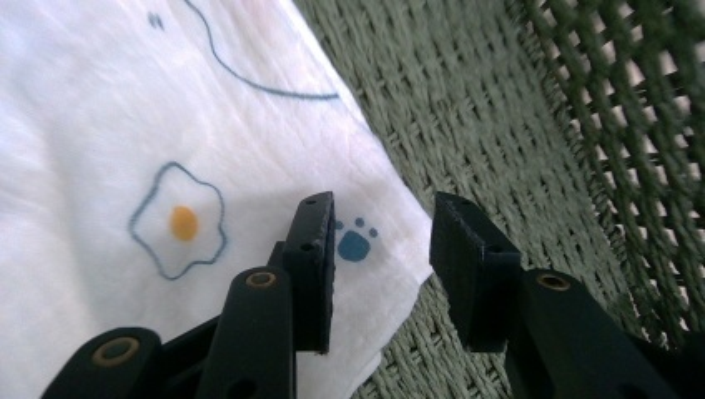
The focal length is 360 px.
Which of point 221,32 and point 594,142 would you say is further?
point 594,142

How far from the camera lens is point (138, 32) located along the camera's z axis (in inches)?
4.69

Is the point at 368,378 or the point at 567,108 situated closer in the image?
the point at 368,378

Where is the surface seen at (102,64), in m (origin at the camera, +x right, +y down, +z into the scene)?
(-0.081, -0.044, 0.116)

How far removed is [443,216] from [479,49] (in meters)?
0.096

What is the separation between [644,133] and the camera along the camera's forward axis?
14.0cm

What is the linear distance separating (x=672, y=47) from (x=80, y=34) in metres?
0.192

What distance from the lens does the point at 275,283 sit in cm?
6.9

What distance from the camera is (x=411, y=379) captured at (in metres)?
0.146

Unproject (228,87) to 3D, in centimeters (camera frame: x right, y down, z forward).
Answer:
(-4.4, -4.0, 12.9)

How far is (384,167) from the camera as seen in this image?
5.56 inches

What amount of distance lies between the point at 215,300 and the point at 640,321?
0.202m

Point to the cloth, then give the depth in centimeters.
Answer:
[125,140], 11.9 centimeters

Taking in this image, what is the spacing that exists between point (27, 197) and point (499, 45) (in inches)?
7.28

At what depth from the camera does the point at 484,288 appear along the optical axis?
2.92 inches

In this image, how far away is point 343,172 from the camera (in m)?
0.138

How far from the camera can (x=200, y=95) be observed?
4.96 inches

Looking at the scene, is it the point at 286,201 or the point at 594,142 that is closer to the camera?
the point at 286,201
